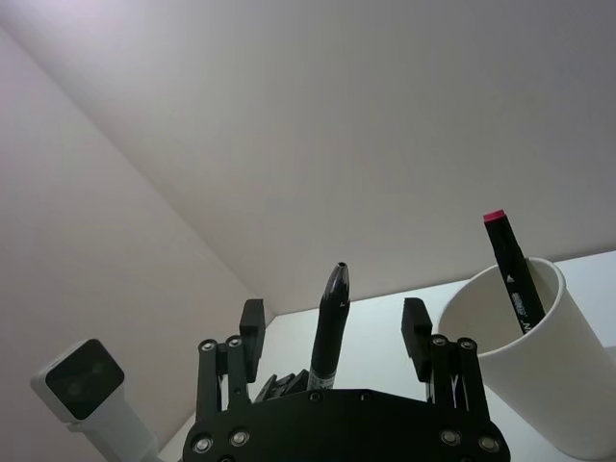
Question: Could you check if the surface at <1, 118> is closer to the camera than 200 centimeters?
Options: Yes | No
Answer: Yes

